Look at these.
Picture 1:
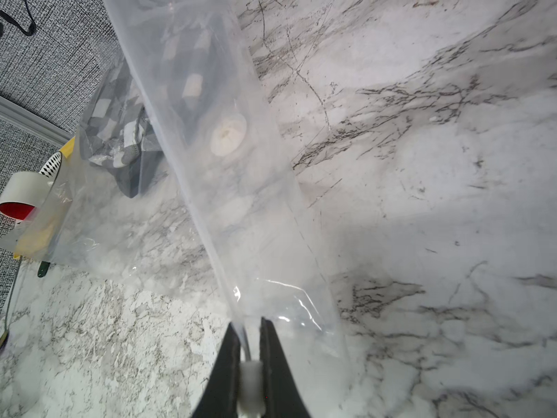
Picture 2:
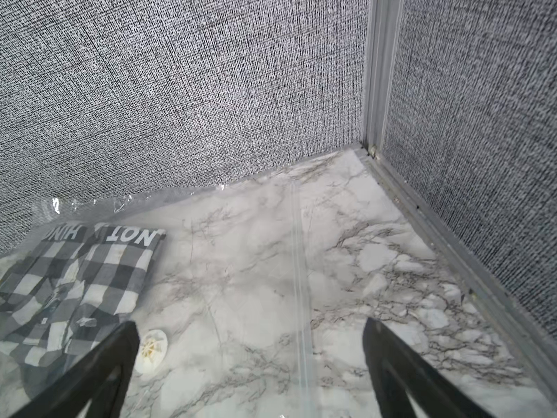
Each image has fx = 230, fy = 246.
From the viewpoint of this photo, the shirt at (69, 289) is 0.38 m away.
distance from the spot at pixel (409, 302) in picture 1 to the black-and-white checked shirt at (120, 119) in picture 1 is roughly 0.41 m
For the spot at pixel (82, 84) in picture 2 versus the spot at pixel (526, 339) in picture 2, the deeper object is the spot at pixel (82, 84) in picture 2.
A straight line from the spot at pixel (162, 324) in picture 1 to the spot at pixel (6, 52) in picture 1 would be 0.78 m long.
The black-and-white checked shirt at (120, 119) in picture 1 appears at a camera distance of 0.33 m.
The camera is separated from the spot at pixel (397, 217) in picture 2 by 0.43 m.
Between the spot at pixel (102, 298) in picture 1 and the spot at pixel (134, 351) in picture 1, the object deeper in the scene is the spot at pixel (102, 298) in picture 1.
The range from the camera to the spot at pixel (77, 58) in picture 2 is 0.37 m.
